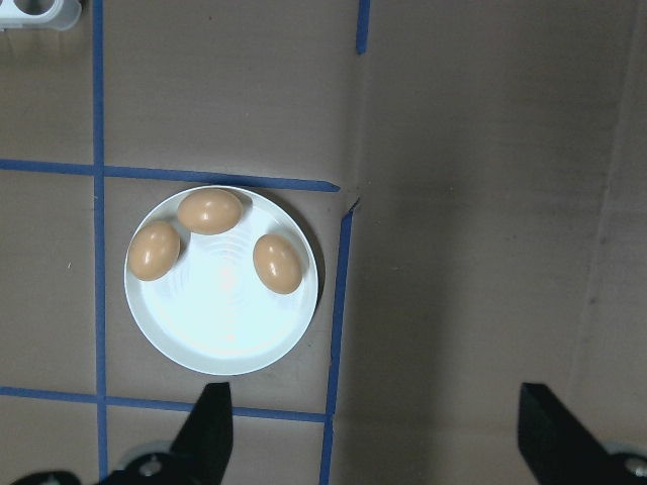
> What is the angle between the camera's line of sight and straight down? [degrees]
about 11°
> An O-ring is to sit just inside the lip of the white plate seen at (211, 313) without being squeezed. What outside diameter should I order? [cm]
about 17 cm
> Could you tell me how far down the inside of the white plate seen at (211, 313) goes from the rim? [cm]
about 1 cm
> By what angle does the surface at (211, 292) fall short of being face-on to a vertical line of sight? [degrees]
about 1°
